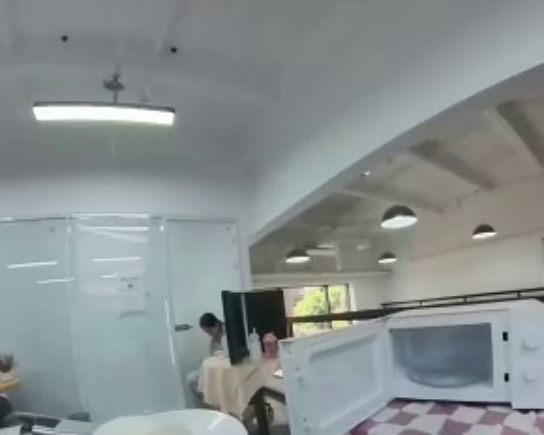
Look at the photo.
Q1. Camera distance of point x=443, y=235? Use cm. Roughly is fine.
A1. approximately 563 cm

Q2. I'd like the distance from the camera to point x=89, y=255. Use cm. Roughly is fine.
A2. approximately 312 cm

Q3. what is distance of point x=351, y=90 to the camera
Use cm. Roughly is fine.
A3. approximately 249 cm

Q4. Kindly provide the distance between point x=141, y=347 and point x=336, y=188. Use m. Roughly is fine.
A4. approximately 2.76 m

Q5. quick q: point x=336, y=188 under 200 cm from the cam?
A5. no

